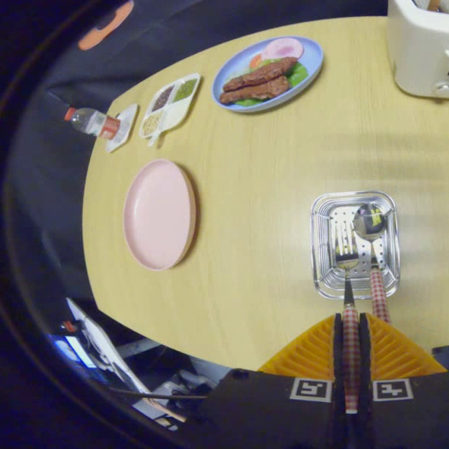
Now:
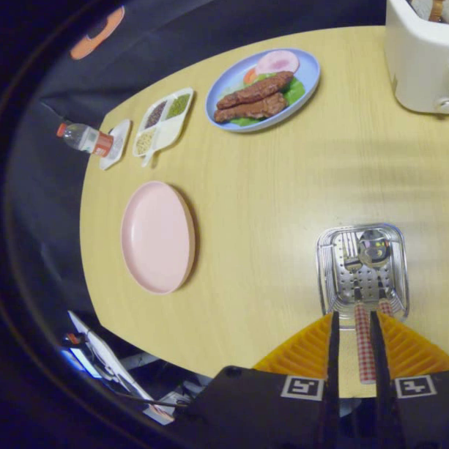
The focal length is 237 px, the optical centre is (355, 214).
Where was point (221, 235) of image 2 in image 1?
[221, 210]
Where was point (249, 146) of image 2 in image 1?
[252, 126]
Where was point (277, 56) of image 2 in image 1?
[282, 43]
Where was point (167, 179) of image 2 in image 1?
[172, 158]
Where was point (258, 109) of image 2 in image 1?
[263, 91]
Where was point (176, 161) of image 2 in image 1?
[182, 140]
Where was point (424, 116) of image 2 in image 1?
[423, 99]
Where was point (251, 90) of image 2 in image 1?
[256, 74]
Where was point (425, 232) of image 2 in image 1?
[421, 211]
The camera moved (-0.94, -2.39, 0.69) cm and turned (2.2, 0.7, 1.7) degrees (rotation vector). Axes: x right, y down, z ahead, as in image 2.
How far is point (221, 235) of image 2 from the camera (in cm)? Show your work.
Match in image 1: (221, 210)
Lens distortion: too large to triangulate
Depth ≈ 30.0 cm
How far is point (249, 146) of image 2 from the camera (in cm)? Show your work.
Match in image 1: (252, 126)
Lens distortion: too large to triangulate
Depth ≈ 32.2 cm
